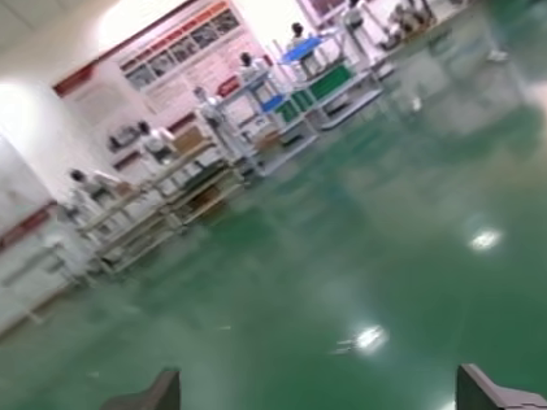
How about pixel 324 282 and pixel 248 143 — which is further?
pixel 248 143

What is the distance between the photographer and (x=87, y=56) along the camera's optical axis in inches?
259.75

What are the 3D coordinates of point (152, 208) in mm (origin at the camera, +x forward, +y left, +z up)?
(6397, 1483, -36)

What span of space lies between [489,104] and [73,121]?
16.686ft

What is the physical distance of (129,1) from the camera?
6.62 metres

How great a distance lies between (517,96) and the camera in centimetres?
376.3

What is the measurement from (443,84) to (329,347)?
368.4 cm

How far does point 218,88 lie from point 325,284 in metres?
4.50

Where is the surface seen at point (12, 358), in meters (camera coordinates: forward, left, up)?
(5.960, 2.936, -1.730)

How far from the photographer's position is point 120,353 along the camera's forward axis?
165.89 inches

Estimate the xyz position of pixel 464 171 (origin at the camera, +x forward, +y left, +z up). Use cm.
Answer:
(325.7, -124.7, 21.6)

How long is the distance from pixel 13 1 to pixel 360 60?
4070mm

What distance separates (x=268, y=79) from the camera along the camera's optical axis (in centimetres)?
652.6

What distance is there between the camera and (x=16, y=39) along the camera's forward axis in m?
6.45

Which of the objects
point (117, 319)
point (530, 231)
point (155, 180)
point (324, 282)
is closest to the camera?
point (530, 231)

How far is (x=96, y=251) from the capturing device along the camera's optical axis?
21.013ft

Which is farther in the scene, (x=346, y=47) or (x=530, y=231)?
(x=346, y=47)

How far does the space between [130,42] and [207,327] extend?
4.50 m

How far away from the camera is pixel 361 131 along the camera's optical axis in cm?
562.4

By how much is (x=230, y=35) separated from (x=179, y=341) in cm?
456.5

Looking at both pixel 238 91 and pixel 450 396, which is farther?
pixel 238 91

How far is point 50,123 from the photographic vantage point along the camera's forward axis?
21.685 ft

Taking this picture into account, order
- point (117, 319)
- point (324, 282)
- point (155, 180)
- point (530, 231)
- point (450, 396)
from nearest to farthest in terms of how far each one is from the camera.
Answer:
point (450, 396) < point (530, 231) < point (324, 282) < point (117, 319) < point (155, 180)
